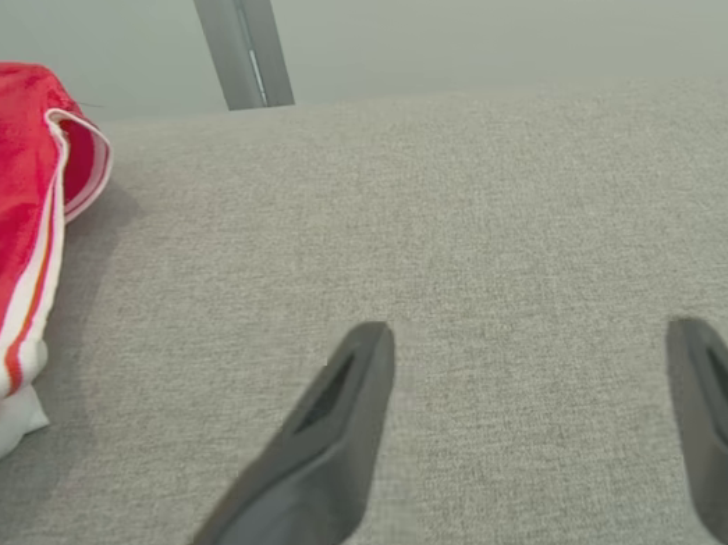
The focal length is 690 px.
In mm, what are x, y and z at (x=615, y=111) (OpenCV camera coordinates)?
(149, -96, 390)

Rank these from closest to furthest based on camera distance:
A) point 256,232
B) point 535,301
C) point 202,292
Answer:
point 535,301 → point 202,292 → point 256,232

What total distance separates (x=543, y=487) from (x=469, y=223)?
0.457ft

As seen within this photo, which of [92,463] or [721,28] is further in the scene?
[721,28]

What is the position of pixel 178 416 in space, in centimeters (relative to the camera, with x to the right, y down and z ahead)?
(-5.9, 4.7, 23.7)

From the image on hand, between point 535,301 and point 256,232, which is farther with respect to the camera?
point 256,232

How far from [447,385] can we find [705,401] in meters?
0.149

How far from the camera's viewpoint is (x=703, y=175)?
0.311 m

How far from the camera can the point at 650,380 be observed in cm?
21.4

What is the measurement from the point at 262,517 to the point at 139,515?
152 mm

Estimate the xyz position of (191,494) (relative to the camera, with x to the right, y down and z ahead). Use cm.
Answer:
(-4.9, 6.5, 21.2)

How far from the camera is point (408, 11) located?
0.728 metres

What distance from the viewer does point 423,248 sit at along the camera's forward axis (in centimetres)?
29.2

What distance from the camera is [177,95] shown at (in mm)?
793

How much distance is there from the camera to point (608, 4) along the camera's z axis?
2.290ft

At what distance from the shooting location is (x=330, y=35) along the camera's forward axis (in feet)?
2.470

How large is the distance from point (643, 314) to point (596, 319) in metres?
0.018

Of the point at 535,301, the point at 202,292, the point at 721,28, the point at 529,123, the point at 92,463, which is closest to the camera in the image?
the point at 92,463

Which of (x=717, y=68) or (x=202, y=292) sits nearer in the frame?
(x=202, y=292)

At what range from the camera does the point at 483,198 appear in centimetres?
31.9

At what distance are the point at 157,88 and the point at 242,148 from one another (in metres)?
0.435

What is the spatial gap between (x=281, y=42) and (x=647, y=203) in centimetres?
55.5

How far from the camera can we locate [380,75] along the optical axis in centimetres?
77.2
